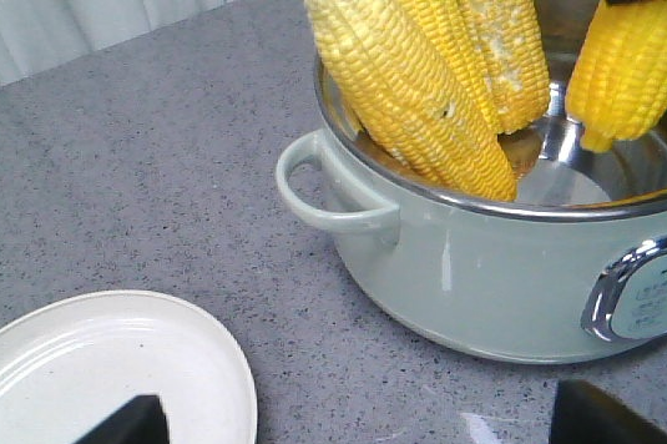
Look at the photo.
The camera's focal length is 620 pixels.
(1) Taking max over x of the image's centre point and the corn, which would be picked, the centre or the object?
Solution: The object.
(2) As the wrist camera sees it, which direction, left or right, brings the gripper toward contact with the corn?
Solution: Right.
